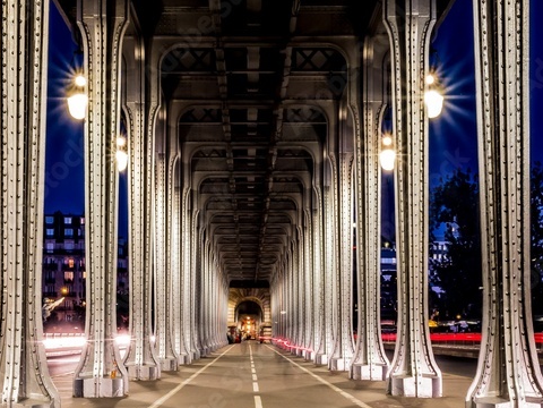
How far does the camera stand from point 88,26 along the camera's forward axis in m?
22.5

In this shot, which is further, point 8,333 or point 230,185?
point 230,185

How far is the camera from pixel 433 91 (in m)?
18.4

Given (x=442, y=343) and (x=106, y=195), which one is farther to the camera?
(x=442, y=343)

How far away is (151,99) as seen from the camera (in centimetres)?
3266

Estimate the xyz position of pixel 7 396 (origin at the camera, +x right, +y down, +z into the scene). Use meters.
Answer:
(-3.86, 2.81, 12.56)

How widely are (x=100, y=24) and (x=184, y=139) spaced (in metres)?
22.4

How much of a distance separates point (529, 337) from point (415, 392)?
24.8 feet

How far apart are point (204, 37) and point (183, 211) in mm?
16634

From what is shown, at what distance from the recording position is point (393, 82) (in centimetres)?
2280

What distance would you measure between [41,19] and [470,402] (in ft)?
29.5

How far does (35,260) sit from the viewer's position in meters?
13.2

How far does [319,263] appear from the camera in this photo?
43989 millimetres

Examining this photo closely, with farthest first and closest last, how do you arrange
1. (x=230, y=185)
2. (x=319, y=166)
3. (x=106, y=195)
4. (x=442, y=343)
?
(x=442, y=343)
(x=230, y=185)
(x=319, y=166)
(x=106, y=195)

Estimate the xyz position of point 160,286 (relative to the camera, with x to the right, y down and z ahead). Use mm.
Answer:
(-4634, 3417, 35925)

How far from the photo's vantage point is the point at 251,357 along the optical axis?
5292 cm

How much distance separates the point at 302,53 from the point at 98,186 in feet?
54.4

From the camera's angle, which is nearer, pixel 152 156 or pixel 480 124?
pixel 480 124

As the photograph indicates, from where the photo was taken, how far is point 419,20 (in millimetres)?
21829

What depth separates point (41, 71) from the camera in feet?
46.0

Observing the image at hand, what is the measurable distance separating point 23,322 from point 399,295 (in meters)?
10.6

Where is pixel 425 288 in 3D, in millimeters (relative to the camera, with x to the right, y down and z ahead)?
(3672, 2006, 20506)

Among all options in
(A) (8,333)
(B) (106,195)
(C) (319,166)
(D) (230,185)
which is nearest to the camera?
(A) (8,333)
